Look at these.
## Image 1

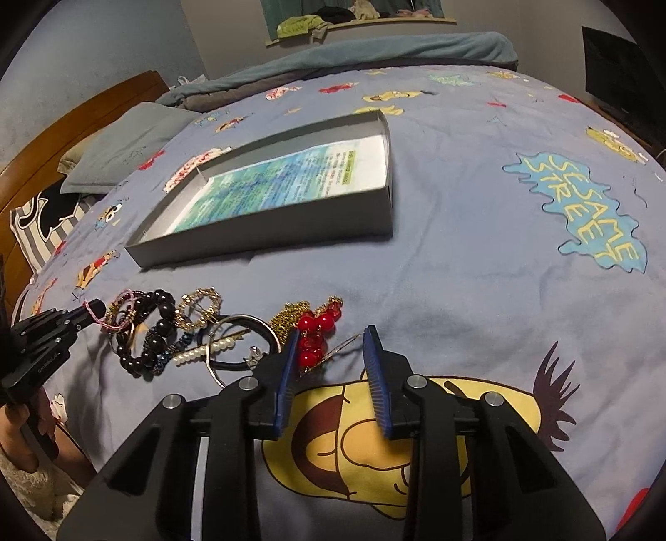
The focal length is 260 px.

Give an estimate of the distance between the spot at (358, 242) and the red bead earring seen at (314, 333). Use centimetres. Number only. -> 7.1
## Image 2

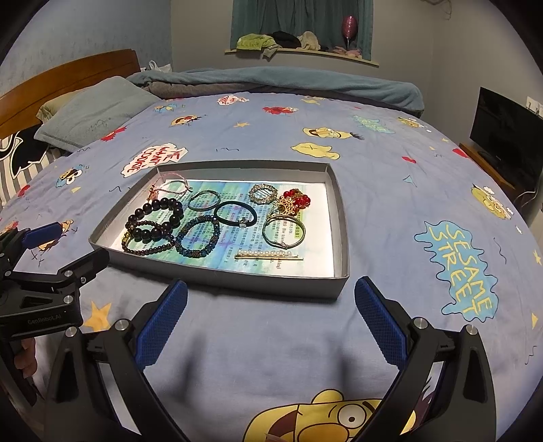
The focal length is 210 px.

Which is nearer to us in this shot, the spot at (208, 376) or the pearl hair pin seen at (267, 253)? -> spot at (208, 376)
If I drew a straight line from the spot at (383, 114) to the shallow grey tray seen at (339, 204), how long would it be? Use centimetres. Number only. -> 81.4
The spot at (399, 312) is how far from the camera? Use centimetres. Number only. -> 7.3
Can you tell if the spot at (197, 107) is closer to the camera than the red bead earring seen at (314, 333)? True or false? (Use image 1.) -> false
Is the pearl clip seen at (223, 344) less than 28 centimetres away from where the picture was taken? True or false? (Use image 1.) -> true
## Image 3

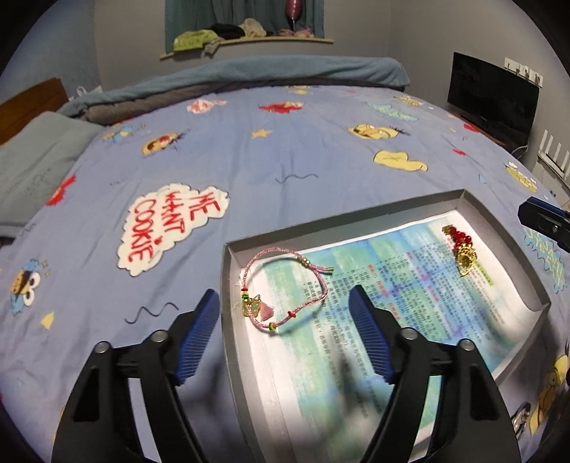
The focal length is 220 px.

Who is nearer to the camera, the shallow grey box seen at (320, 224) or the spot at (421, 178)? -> shallow grey box seen at (320, 224)
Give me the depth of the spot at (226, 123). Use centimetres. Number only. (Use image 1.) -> 67.0
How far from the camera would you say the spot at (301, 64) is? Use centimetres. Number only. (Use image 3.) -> 78.6
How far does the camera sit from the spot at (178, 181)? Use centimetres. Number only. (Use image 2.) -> 33.2
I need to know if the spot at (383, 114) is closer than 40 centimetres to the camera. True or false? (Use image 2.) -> false
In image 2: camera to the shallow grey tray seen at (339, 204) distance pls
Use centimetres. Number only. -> 22.0
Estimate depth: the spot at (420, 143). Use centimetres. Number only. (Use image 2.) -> 49.4
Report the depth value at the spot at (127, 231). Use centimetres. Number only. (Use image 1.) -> 35.3
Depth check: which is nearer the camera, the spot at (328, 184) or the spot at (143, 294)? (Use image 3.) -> spot at (143, 294)
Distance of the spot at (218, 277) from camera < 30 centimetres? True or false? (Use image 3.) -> true
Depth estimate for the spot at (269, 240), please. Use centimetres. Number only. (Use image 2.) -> 22.5
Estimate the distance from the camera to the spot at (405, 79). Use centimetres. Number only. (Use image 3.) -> 81.3
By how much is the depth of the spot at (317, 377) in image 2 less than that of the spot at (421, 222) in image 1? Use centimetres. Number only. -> 4.6
